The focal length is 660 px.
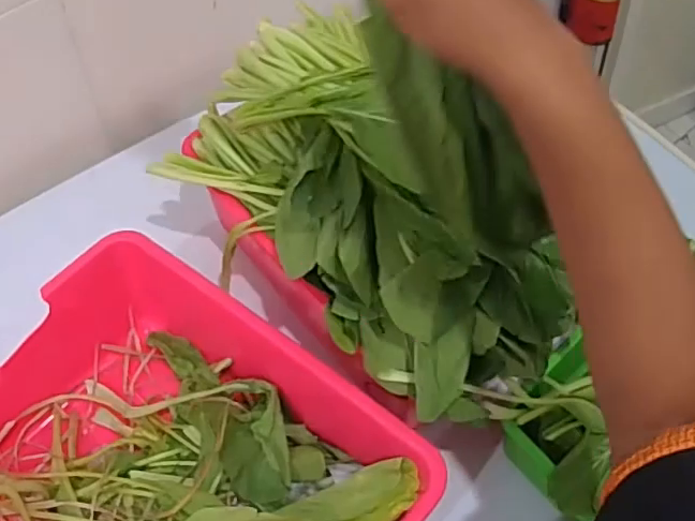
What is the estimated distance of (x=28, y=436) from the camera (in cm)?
68.2

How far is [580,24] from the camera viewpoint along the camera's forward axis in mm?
1611

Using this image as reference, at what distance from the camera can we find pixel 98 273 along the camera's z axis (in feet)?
2.22

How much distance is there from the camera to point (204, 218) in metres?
0.90

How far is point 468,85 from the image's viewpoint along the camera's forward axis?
0.35 meters

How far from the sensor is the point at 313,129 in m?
0.68

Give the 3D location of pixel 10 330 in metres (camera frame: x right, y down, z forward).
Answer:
(-0.441, 0.094, 0.790)

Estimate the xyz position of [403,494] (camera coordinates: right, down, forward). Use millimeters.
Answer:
(57, 212, 580)

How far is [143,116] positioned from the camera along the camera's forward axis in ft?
3.32

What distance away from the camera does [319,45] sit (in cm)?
70.2

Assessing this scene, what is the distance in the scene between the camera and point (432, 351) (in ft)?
1.76
